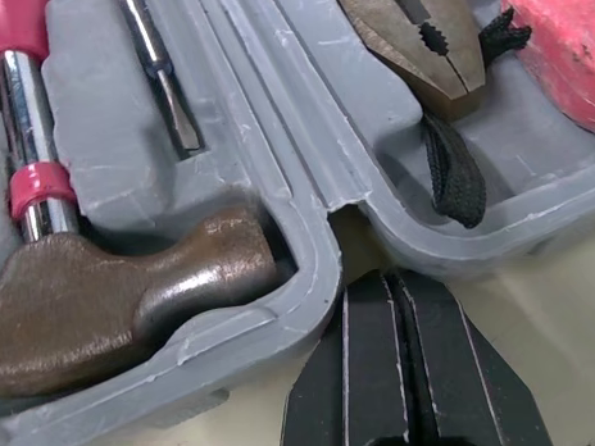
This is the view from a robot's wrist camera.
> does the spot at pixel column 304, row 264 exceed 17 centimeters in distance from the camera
No
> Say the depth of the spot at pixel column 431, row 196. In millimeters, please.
94 millimeters.
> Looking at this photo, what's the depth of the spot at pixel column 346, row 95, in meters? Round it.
It's 0.10 meters away.
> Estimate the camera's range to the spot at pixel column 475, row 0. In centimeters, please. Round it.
It's about 13 centimeters away.
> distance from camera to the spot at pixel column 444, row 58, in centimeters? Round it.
The camera is 11 centimeters from the spot at pixel column 444, row 58.
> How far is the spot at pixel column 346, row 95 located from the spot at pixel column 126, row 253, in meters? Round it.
Around 0.05 meters.
